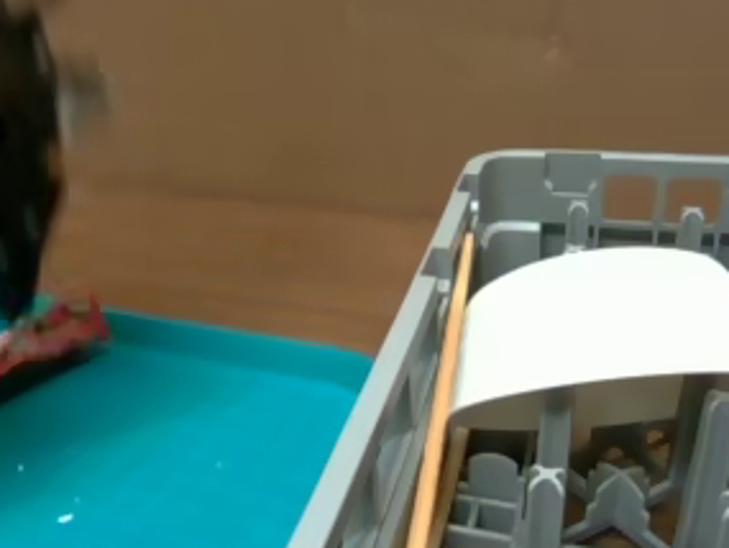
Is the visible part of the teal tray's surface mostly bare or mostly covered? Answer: Mostly bare
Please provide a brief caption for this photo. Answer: Grey dish rack beside a teal tray
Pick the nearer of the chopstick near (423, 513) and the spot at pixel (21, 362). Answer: chopstick near (423, 513)
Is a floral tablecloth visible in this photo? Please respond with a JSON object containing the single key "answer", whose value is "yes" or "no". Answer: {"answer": "no"}
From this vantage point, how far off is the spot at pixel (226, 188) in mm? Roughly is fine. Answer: 720
